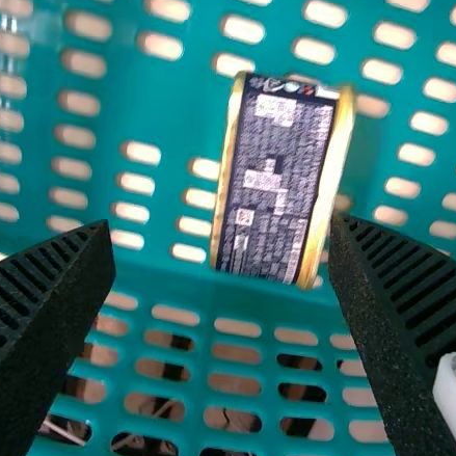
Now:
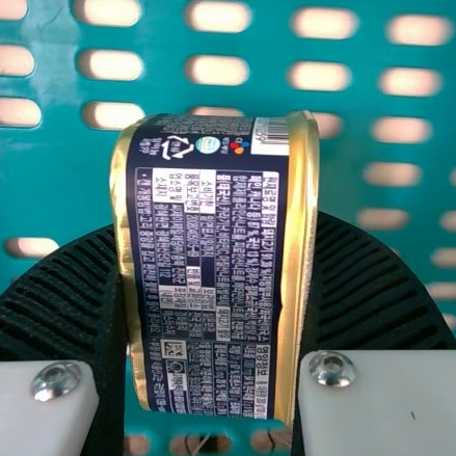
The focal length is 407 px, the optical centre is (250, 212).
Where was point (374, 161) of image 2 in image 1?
[402, 142]
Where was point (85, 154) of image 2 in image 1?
[203, 88]
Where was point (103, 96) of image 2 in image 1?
[230, 49]
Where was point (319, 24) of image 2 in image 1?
[391, 35]
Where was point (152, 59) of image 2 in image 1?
[271, 32]
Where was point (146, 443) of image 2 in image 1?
[198, 315]
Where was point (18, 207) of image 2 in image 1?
[141, 117]
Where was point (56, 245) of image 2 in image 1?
[158, 154]
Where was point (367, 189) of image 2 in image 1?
[394, 161]
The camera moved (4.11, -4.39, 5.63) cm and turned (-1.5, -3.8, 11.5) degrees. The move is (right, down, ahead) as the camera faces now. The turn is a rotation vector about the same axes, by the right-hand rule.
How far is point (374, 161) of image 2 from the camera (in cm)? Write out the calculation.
In image 1: (402, 142)
Lens distortion: small
Corrected for the turn = (402, 142) rotated by (1.5, 3.8, -11.5) degrees = (416, 96)
Shift in y = 96 − 161 = -65 px
Pixels from centre = 96 − 212 = -116 px
Depth = (focal length × move down − pixels from centre × move ahead) ÷ shift = (407 × (-4.39) − (-116) × 5.63) ÷ (-65) = (-1786.73 − (-653.08)) ÷ (-65) = -1133.65 ÷ (-65) = 17.4 cm
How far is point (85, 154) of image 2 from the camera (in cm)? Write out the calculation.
In image 1: (203, 88)
Lens distortion: small
Corrected for the turn = (203, 88) rotated by (1.5, 3.8, -11.5) degrees = (205, 87)
Shift in x = 205 − 85 = 120 px
Pixels from centre = 205 − 250 = -45 px
Depth = (focal length × move right − pixels from centre × move ahead) ÷ shift = (407 × 4.11 − (-45) × 5.63) ÷ 120 = (1672.77 − (-253.35)) ÷ 120 = 1926.12 ÷ 120 = 16.1 cm
